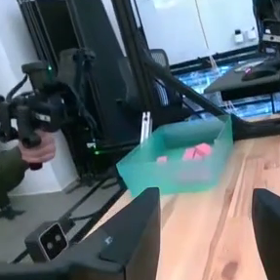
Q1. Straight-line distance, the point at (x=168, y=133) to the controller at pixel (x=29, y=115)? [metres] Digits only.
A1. 0.333

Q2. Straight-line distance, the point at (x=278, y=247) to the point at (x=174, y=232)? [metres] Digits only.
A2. 0.385

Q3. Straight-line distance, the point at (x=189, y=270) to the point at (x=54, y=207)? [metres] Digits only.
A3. 2.935

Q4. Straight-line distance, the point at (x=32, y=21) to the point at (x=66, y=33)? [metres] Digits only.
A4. 0.301

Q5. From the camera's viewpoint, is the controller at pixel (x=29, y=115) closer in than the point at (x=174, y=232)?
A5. No.

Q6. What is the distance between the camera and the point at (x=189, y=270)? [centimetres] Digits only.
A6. 36.4

